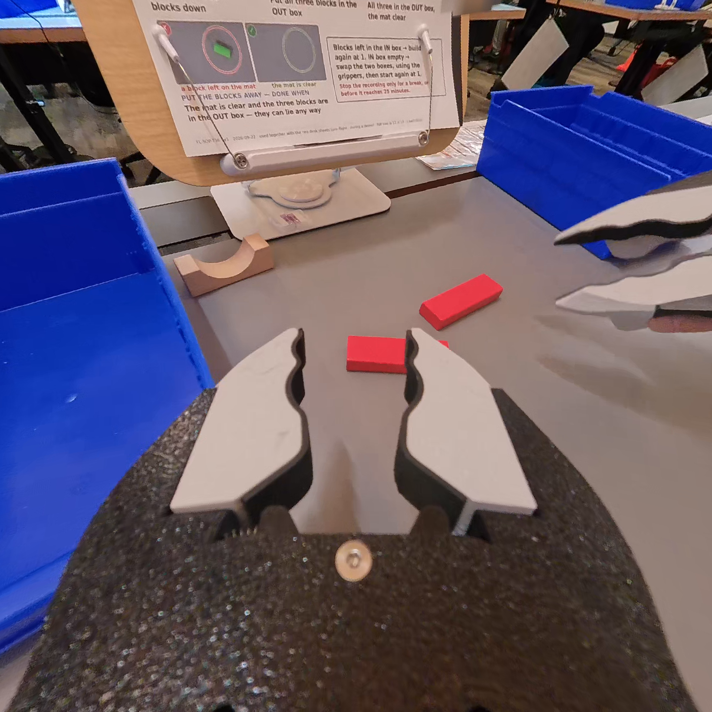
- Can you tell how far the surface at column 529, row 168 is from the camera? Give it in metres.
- Approximately 0.422 metres
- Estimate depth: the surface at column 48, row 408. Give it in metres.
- Approximately 0.228 metres
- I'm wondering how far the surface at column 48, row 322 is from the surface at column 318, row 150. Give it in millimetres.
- Approximately 296 millimetres
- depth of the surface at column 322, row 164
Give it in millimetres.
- Approximately 295 millimetres
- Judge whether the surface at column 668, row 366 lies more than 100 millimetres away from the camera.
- Yes
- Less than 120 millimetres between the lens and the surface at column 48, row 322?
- No
